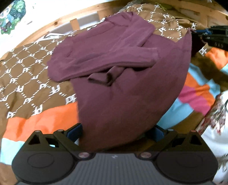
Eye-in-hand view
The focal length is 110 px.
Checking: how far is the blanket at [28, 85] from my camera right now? 10.5 inches
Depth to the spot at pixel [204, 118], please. 4.8 inches
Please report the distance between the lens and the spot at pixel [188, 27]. 10.4 inches
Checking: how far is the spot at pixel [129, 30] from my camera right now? 14.8 inches
